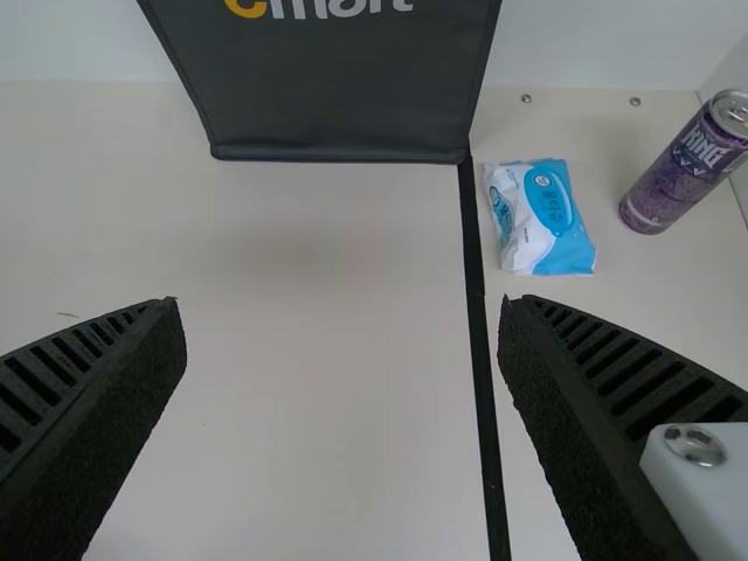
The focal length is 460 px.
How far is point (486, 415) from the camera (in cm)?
41.8
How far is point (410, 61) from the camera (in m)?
0.42
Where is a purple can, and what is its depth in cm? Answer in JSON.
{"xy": [690, 163], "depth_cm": 40.5}
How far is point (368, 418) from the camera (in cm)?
41.6
